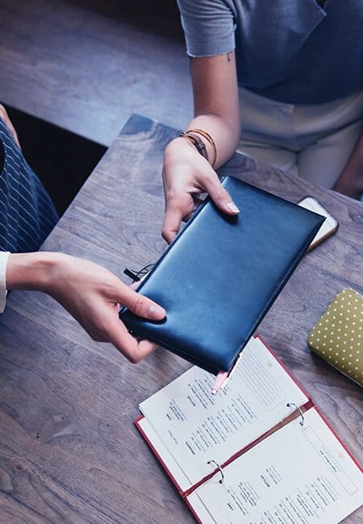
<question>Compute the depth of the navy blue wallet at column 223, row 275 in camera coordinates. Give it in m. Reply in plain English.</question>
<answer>The navy blue wallet at column 223, row 275 sits 1.020 m from the camera.</answer>
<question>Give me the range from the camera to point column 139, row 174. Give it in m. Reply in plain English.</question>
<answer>Looking through the camera, point column 139, row 174 is about 1.215 m away.</answer>
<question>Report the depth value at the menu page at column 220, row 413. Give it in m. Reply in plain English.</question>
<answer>The depth at the menu page at column 220, row 413 is 1.068 m.</answer>
